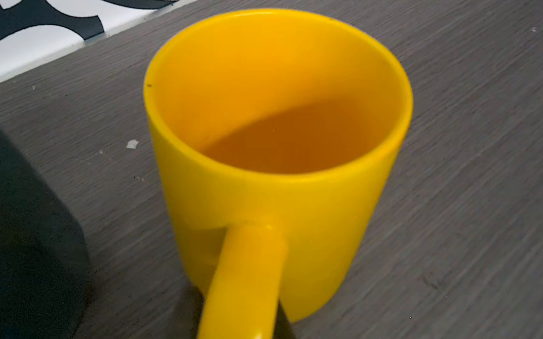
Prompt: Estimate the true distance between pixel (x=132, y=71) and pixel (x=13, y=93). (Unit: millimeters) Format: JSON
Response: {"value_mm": 88}

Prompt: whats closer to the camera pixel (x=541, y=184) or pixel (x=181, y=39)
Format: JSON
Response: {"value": "pixel (x=181, y=39)"}

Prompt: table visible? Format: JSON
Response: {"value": true}

